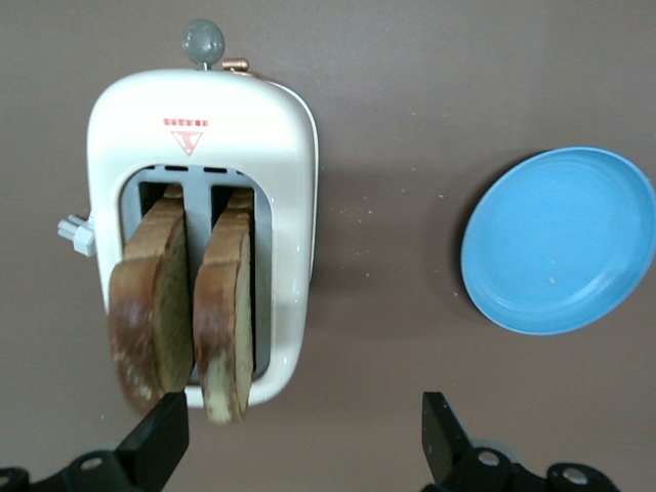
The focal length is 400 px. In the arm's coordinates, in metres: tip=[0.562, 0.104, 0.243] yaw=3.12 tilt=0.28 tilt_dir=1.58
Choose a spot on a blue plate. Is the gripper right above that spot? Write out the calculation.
Blue plate: pixel (559, 243)
Where the gripper would land: (318, 221)
Offset right in the picture ≈ 0.250 m
Offset up in the picture ≈ -0.028 m
Picture right, in the arm's axes = (cos(yaw), sin(yaw)) = (cos(3.12), sin(3.12)) = (-1.000, 0.022)
Picture up, in the arm's axes = (-sin(yaw), cos(yaw)) = (-0.022, -1.000)
Move = offset right × picture right + offset up × picture up = 0.250 × (-1.000, 0.022) + (-0.028) × (-0.022, -1.000) = (-0.249, 0.034) m
Target = tip + move = (0.562, 0.104) + (-0.249, 0.034) = (0.313, 0.138) m
Length of the move = √((-0.249)² + 0.034²) = 0.251 m
Lined up (within 0.02 m)? 0.251 ≥ 0.02, so no
